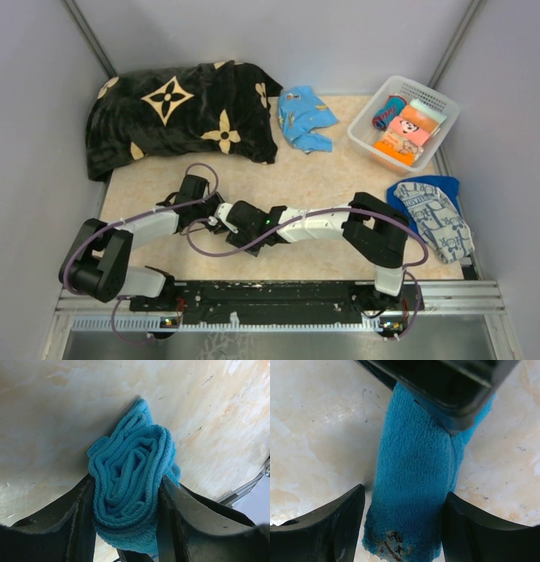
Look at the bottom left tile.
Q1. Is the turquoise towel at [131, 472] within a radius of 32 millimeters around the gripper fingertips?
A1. Yes.

